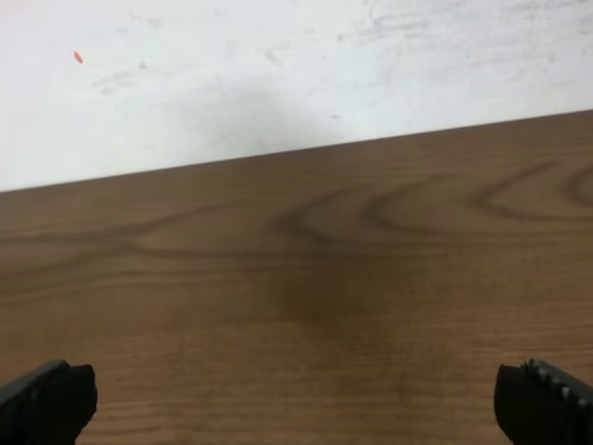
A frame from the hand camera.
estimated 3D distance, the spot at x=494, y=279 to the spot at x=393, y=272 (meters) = 0.094
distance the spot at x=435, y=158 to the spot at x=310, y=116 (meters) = 0.147
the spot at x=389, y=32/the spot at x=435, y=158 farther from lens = spot at x=435, y=158
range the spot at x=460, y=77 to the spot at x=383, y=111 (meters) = 0.085
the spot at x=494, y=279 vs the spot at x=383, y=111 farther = spot at x=383, y=111
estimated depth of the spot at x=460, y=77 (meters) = 0.457
